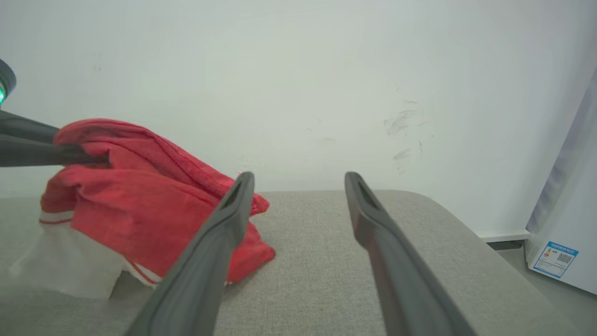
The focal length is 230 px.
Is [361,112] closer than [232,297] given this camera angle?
No

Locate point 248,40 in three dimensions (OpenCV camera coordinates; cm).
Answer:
(-10.9, -28.1, 50.8)

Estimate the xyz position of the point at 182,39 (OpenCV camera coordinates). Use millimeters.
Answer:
(-256, -281, 499)

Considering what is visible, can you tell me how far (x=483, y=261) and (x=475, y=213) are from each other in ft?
1.758

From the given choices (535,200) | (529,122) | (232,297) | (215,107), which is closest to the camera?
(232,297)

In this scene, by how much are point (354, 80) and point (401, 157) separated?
249mm

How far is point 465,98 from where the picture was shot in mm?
581

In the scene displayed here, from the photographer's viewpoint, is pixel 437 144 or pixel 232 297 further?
pixel 437 144

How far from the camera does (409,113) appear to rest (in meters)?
0.587

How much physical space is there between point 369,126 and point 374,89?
3.56 inches

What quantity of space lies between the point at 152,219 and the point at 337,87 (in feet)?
1.604

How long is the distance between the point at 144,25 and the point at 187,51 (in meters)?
0.102

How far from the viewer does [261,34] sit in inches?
19.90

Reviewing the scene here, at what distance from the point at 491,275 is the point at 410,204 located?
0.570ft

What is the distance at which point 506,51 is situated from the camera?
54.4cm

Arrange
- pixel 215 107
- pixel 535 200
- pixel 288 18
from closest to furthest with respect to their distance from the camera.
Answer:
1. pixel 288 18
2. pixel 215 107
3. pixel 535 200

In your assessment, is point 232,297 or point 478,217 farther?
point 478,217

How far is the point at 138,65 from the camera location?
1.680 feet

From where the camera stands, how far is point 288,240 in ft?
1.060

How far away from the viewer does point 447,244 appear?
32.5 centimetres

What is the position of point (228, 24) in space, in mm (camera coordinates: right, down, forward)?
(-150, -310, 495)

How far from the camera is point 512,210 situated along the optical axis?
72.6cm

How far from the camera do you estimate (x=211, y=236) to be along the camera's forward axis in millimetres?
76
